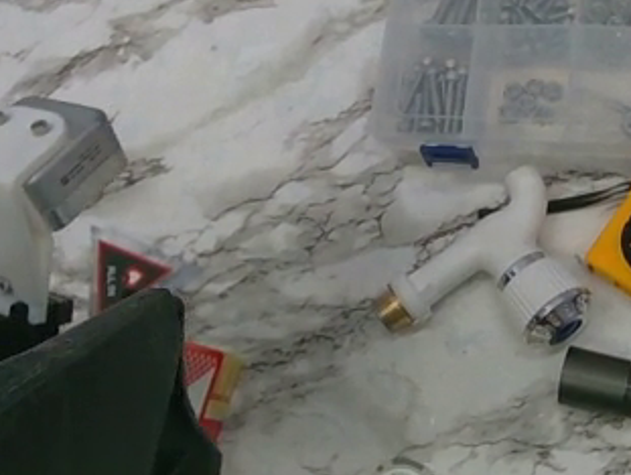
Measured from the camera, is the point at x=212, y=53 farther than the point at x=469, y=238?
yes
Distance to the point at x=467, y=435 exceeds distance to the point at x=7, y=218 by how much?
about 119 millimeters
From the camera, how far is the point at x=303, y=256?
about 445 millimeters
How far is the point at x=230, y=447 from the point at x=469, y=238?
about 164 millimeters
